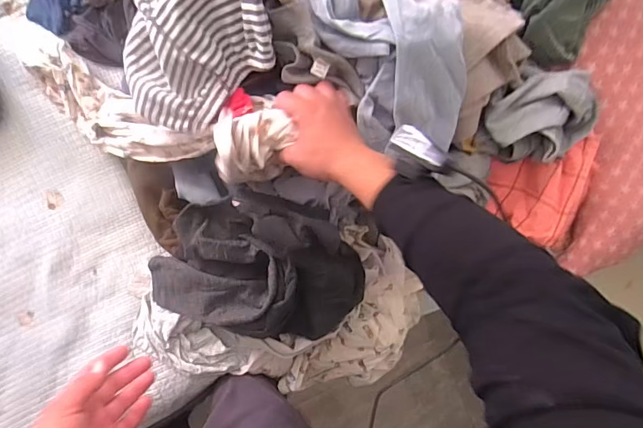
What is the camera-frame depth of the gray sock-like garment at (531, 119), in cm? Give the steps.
Edge pixels: (482, 116), (596, 116)
Physical size across the line of sight ~ 17.4 cm
Size in the image = 596 - 482 = 114 px
Focal length ~ 440 px
Distance from the camera = focal length * physical size / size in the image = 440 * 17.4 / 114 = 67.2 cm
